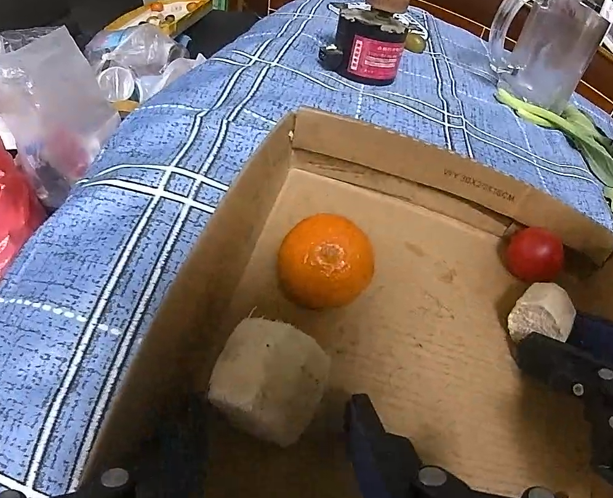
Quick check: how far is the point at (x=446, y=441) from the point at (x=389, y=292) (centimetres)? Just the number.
6.8
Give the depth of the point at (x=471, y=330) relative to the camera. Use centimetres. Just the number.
15.7
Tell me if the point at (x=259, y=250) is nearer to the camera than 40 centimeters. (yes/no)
yes
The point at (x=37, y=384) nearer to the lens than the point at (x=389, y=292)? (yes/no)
yes
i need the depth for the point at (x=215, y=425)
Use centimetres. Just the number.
11.7
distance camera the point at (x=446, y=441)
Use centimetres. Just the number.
12.4
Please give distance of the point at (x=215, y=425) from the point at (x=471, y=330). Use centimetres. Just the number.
11.7
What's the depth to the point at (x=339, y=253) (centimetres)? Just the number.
13.5
